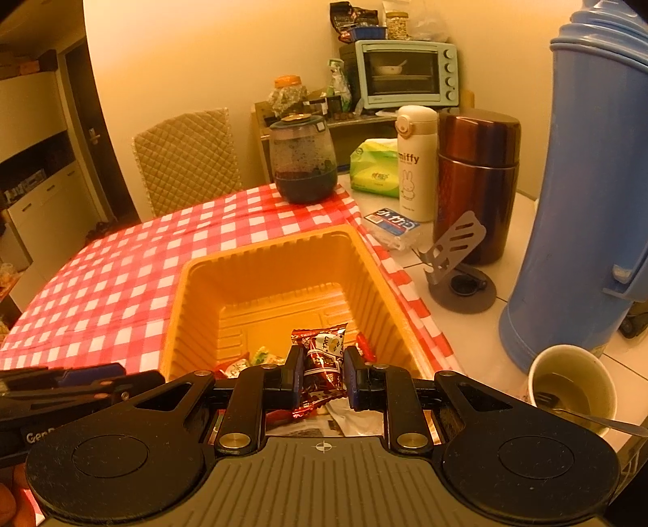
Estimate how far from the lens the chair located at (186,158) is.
Along the camera's viewing axis, the chair located at (186,158) is 42.9 inches out.

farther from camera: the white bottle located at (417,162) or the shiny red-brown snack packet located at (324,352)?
Of the white bottle located at (417,162) and the shiny red-brown snack packet located at (324,352), the one sitting further away is the white bottle.

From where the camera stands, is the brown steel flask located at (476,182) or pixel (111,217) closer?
Out of the brown steel flask located at (476,182) and pixel (111,217), closest to the camera is the brown steel flask located at (476,182).

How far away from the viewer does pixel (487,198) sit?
The estimated depth of pixel (487,198) from the camera is 12.7 inches.

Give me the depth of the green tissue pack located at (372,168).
In this image, the depth of the green tissue pack located at (372,168) is roughly 22.1 inches.

